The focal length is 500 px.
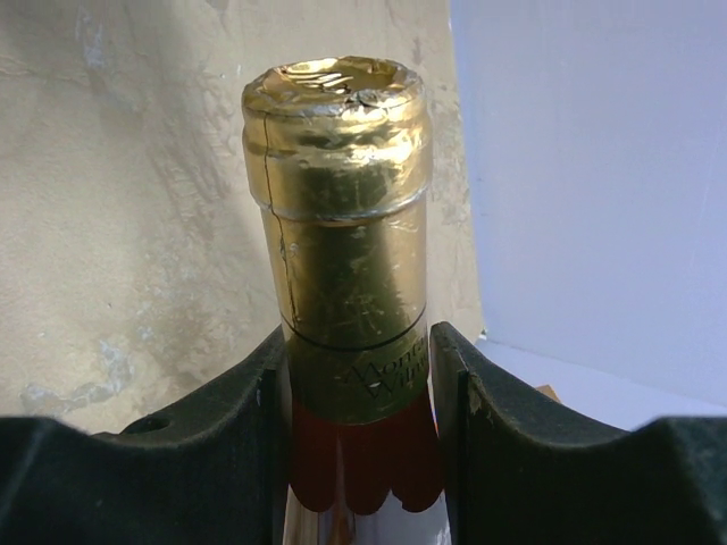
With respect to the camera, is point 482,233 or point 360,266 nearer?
point 360,266

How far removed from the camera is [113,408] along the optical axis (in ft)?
0.864

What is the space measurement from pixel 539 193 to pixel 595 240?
3.14 inches

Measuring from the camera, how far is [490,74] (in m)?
0.490

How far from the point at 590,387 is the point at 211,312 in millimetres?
528

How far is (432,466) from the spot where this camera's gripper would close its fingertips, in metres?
0.043

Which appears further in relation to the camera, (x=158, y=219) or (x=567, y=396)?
(x=567, y=396)

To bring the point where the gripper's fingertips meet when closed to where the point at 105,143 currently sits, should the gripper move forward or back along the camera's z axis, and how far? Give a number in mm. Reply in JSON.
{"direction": "forward", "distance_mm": 86}

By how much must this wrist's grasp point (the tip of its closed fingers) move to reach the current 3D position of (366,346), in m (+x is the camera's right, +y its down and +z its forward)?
(-0.001, -0.002, -0.044)

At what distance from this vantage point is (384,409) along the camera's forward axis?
0.113m

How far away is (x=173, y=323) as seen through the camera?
0.934 feet

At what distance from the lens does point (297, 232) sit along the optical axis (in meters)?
0.092

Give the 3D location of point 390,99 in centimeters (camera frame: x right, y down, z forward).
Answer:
(0.5, -3.0, 8.4)

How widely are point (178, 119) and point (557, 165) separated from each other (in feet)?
1.262

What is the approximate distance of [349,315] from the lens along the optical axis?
0.330 ft

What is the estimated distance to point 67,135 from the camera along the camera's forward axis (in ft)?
0.728

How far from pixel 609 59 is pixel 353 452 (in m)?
0.438

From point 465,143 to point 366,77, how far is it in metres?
0.487

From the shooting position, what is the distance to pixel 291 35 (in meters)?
0.316

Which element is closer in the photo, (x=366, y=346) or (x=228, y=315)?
(x=366, y=346)

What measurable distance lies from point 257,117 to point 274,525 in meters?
0.085

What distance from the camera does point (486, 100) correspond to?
0.507m

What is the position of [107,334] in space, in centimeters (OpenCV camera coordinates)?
(-13.1, 3.2, 25.4)

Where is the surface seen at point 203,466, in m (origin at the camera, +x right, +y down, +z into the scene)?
(-0.020, 0.025, 0.063)

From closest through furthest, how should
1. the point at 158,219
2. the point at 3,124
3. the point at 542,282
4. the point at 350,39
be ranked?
the point at 3,124 < the point at 158,219 < the point at 350,39 < the point at 542,282

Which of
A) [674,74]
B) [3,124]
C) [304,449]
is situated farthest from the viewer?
[674,74]

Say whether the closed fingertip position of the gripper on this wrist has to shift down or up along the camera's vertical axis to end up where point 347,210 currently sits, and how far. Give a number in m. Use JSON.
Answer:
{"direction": "up", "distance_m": 0.029}
